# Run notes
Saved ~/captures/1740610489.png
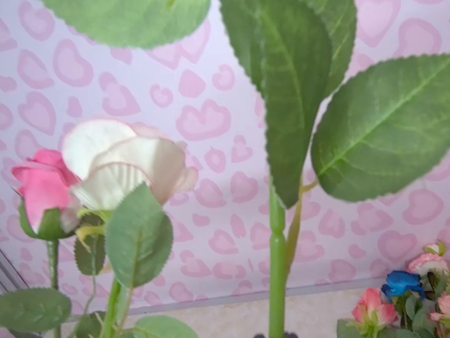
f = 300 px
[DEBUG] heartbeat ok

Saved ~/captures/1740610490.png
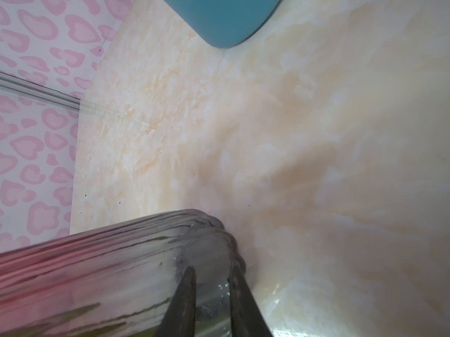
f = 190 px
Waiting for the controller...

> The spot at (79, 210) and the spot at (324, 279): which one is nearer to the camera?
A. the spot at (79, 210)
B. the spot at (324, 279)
B. the spot at (324, 279)
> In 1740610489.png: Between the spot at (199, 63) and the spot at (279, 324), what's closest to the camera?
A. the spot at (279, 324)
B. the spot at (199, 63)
A. the spot at (279, 324)
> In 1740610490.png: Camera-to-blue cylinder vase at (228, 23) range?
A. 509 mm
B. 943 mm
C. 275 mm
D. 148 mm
D. 148 mm
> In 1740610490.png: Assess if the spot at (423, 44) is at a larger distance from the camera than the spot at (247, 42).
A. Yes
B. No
B. No
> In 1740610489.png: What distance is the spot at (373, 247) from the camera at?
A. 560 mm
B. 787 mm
A. 560 mm
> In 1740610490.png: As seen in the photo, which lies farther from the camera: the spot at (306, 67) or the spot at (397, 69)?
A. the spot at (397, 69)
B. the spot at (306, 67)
B. the spot at (306, 67)
